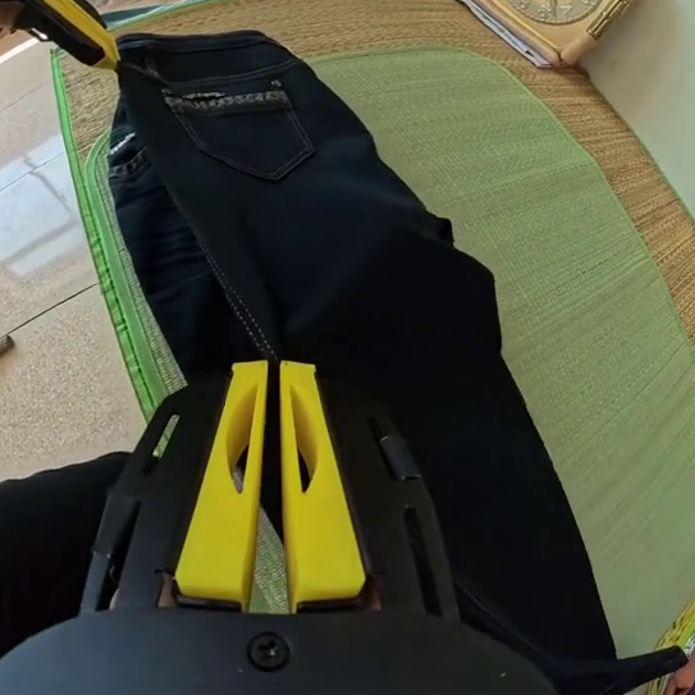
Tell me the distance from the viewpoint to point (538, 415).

About 456 mm

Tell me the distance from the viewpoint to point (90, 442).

About 872 mm

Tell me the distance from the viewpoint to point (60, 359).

About 917 mm

